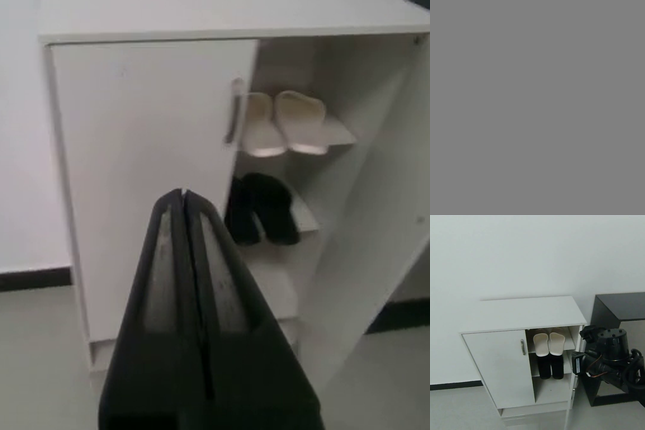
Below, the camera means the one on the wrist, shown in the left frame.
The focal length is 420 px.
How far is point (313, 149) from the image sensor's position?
75.5 centimetres

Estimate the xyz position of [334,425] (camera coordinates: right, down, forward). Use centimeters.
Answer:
(29.0, 52.2, 107.3)

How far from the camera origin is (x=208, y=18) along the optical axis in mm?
555

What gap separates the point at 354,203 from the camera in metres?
0.87

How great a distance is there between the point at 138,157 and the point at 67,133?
11.4 centimetres

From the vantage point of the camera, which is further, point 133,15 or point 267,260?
point 267,260

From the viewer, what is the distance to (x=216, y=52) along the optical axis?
1.818 feet

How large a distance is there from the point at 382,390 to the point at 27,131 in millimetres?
1114

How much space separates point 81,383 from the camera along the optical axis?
1.02 meters

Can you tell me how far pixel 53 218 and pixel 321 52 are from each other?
73.9 cm

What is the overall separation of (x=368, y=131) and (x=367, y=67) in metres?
0.11

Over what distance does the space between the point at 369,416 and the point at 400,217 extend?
0.61m

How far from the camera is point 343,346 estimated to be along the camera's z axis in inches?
38.53

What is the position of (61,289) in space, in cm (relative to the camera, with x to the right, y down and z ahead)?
(-45.8, 22.4, 118.6)

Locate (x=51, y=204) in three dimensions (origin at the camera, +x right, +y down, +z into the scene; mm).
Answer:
(-409, -26, 992)

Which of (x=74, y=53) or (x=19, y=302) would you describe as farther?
(x=19, y=302)

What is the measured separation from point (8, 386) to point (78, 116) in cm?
78.8

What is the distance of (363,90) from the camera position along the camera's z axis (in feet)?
2.69

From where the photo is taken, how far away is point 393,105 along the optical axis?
750 millimetres

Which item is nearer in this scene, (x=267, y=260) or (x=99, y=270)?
(x=99, y=270)

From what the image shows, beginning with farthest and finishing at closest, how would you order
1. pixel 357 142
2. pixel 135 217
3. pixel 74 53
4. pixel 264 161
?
pixel 264 161
pixel 357 142
pixel 135 217
pixel 74 53

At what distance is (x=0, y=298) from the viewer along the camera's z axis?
1.13 m

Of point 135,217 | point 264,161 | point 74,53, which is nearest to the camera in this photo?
point 74,53
